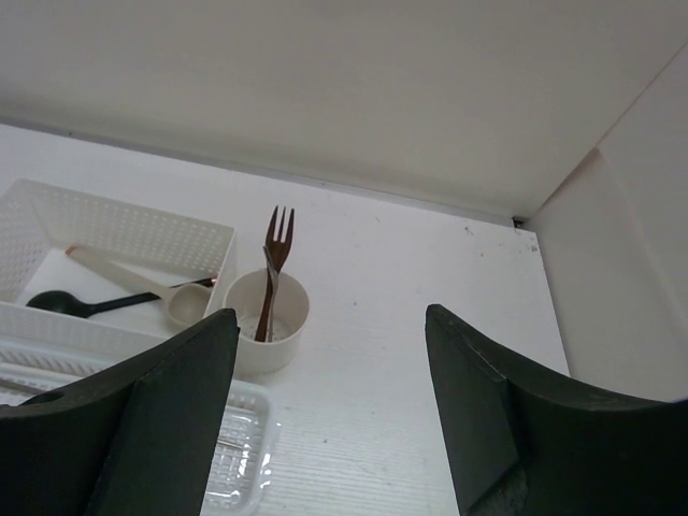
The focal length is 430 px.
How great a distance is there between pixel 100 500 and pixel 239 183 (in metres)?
0.516

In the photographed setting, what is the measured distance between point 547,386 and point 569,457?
23 millimetres

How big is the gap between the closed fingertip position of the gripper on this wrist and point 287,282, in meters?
0.251

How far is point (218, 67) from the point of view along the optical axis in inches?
18.85

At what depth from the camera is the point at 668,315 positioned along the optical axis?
0.402 metres

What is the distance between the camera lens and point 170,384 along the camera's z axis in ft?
0.303

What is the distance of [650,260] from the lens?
1.419 feet

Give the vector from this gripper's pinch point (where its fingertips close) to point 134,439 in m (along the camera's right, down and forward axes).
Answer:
(-0.033, 0.013, -0.072)

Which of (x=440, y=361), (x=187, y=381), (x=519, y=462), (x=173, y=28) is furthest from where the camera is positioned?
(x=173, y=28)

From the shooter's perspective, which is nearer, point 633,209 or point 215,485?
point 215,485

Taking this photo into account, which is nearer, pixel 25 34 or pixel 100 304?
pixel 100 304

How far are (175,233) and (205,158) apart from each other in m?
0.210

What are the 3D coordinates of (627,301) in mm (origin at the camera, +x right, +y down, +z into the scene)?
(302, 44, 452)

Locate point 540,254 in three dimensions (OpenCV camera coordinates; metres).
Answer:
(0.277, -0.010, 0.604)

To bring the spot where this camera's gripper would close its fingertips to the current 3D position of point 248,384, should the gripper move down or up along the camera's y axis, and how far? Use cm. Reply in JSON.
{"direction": "down", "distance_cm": 9.0}

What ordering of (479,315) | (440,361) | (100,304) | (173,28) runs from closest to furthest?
1. (440,361)
2. (100,304)
3. (173,28)
4. (479,315)

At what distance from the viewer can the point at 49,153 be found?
0.516 metres

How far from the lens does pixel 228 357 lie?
13.6 cm

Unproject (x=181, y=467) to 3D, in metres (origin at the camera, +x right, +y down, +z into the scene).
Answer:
(-0.038, 0.048, 0.097)

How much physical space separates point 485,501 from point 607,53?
50.1 cm

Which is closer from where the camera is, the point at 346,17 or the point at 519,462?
the point at 519,462

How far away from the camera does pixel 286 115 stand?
1.739ft

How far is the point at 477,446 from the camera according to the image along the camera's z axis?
0.091m

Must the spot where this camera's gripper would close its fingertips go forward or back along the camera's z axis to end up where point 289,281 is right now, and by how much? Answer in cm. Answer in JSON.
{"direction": "forward", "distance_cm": 24.6}

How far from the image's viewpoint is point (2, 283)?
14.97 inches

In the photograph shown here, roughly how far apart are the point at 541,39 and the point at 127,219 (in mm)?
449
